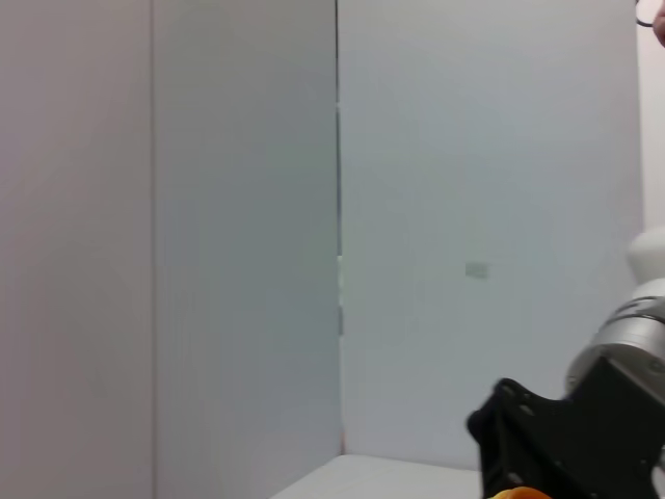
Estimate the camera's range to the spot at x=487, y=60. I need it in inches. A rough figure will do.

34

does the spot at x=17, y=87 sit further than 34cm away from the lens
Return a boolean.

True

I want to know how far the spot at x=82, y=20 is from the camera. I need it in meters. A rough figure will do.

0.52

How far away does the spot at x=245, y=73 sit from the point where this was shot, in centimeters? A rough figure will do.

73

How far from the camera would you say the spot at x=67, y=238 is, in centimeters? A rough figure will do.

50

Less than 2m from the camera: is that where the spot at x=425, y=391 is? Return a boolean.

True

